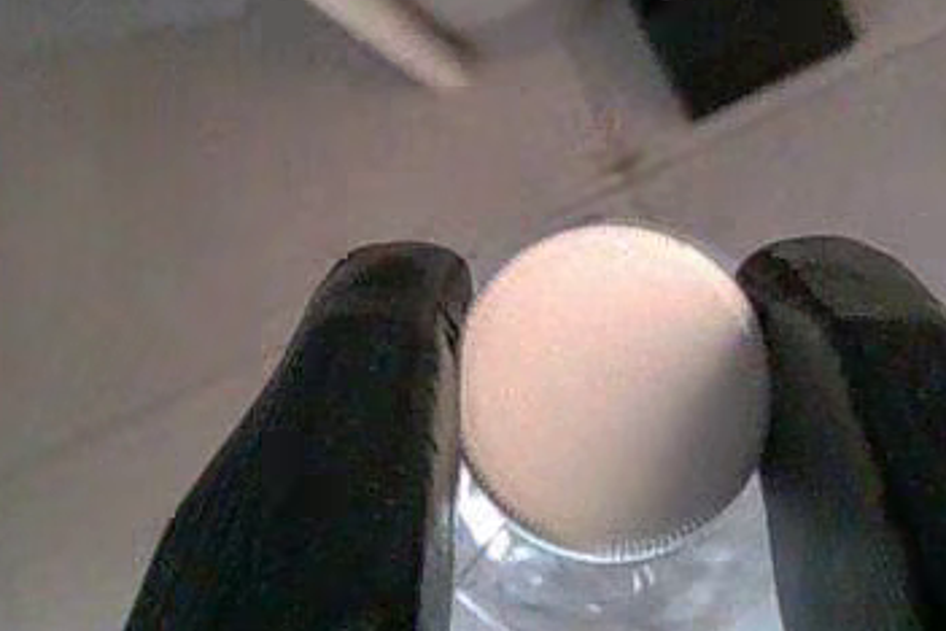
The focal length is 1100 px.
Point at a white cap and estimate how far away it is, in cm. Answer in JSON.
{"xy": [613, 357], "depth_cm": 9.0}
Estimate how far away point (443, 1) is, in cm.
56.1
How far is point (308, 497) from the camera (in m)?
0.06
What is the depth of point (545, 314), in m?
0.09
